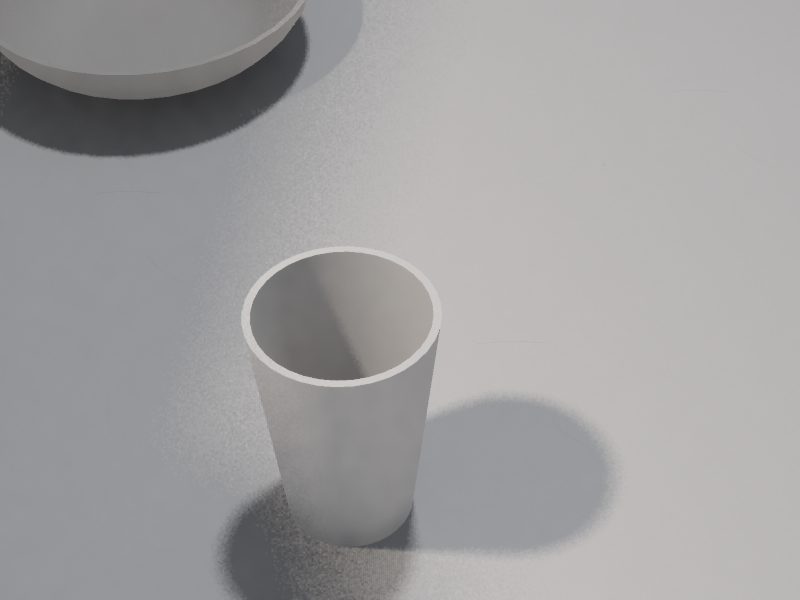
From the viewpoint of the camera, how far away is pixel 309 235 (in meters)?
0.772

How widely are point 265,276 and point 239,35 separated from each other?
31.2 cm

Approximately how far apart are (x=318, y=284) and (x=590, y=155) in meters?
0.240

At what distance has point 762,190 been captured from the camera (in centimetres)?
79.2

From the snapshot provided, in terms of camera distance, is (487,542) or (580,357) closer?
(487,542)

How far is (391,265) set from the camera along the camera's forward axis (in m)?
0.608

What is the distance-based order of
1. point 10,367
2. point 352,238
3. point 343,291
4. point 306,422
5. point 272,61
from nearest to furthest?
point 306,422
point 343,291
point 10,367
point 352,238
point 272,61

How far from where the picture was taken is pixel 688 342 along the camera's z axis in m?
0.719

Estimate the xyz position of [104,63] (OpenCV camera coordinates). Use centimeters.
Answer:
(-15.5, -12.4, 86.5)

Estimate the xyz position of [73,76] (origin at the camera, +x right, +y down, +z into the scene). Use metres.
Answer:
(-0.158, -0.108, 0.795)

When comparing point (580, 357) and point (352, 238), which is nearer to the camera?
point (580, 357)

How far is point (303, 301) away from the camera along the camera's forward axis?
2.033 ft

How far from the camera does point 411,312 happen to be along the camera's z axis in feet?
2.009

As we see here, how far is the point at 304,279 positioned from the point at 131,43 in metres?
0.313

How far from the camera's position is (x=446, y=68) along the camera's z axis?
2.840 ft

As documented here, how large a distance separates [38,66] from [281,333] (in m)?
0.257

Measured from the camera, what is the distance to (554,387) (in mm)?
701
